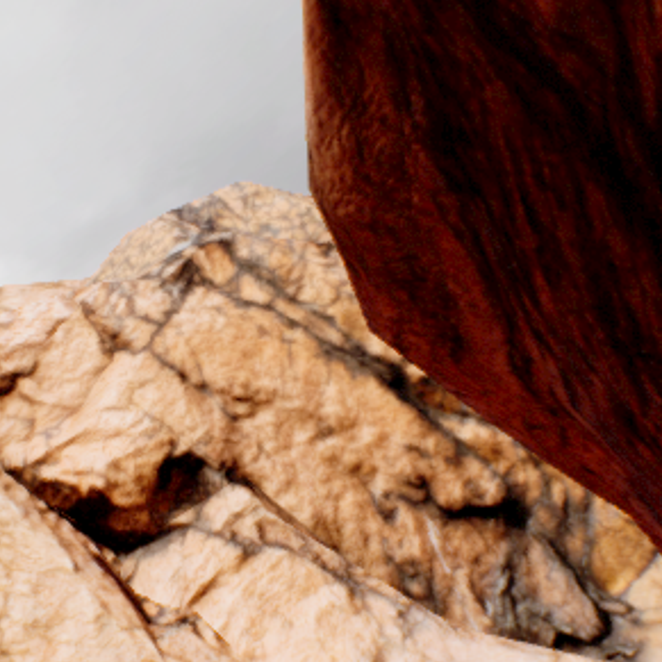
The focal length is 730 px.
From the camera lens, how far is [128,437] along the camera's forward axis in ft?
64.6

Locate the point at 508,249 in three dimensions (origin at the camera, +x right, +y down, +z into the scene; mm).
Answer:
(750, -362, 3490)

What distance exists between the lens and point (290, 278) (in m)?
25.3

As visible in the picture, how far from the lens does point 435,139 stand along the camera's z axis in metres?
3.52

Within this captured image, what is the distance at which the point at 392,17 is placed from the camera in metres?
3.31

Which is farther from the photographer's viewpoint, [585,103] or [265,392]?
[265,392]

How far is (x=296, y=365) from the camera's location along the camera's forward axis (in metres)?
23.3

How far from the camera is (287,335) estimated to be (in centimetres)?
2376

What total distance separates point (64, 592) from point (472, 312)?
14.4 m

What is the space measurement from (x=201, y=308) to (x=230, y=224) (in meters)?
6.85

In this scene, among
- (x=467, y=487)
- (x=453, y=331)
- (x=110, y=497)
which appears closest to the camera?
(x=453, y=331)

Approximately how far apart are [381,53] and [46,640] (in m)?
14.4

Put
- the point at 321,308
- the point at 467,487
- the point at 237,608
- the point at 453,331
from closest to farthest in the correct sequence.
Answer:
1. the point at 453,331
2. the point at 237,608
3. the point at 467,487
4. the point at 321,308

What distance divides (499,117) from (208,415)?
18731 mm

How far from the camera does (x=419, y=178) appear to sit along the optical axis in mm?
3759

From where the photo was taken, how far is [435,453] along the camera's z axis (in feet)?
76.8

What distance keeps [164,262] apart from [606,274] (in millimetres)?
23612

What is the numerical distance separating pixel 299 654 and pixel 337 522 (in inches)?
215

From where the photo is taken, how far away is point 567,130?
2661 millimetres

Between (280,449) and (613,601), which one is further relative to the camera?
(613,601)

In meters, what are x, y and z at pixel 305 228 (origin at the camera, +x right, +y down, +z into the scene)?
(-1.24, -4.07, 29.56)

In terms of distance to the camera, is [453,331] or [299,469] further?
[299,469]

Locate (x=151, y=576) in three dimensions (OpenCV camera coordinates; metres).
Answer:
(-4.75, 6.42, 18.29)
